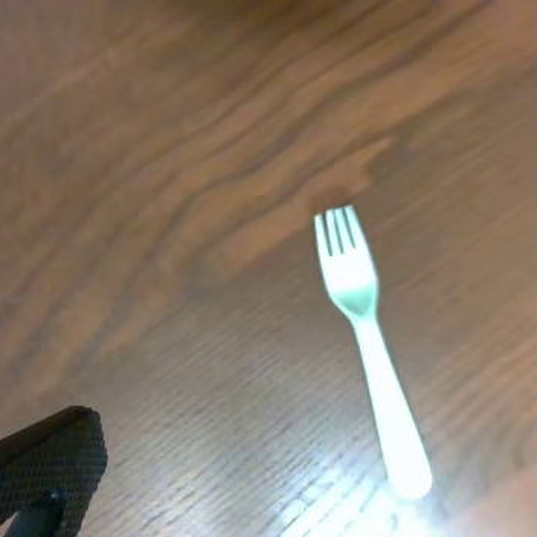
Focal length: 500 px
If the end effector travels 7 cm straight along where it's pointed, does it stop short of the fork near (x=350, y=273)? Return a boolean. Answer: true
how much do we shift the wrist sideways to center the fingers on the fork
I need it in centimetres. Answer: Estimate: 0.9 cm to the right.
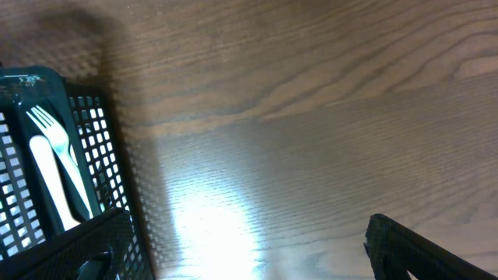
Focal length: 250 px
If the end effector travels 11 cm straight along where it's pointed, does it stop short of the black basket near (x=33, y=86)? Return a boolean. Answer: true
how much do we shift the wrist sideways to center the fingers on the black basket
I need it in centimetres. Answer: Estimate: 20.0 cm to the left.
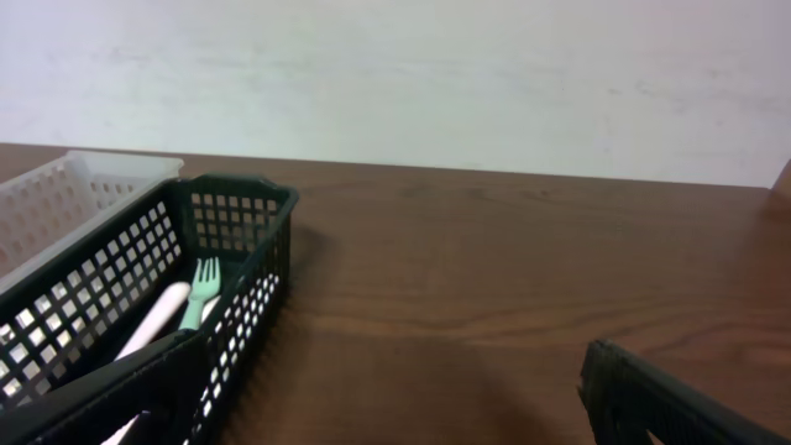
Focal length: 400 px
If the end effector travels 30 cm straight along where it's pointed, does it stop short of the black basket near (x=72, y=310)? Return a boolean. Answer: false
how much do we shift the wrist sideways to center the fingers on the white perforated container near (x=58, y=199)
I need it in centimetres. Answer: Estimate: 30.9 cm to the left.
